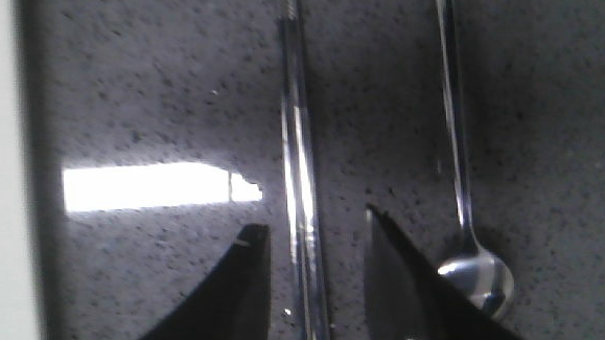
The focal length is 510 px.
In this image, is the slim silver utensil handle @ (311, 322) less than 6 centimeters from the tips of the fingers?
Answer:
no
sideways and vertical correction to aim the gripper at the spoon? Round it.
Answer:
6 centimeters to the right, 6 centimeters down
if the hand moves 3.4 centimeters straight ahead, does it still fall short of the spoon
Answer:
yes
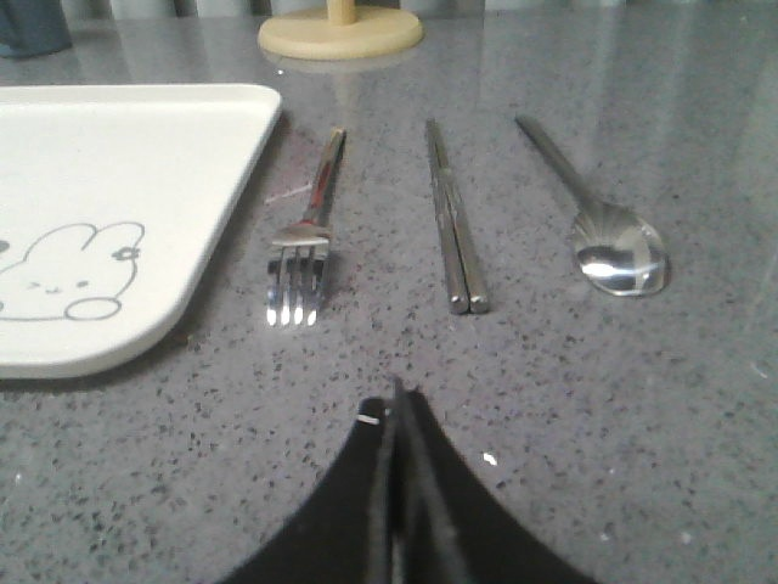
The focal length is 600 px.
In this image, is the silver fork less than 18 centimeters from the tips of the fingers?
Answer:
yes
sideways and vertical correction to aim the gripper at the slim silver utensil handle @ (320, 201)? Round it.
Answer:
4 centimeters to the left, 0 centimeters up
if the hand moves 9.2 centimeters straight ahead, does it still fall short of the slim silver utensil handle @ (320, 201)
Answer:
yes
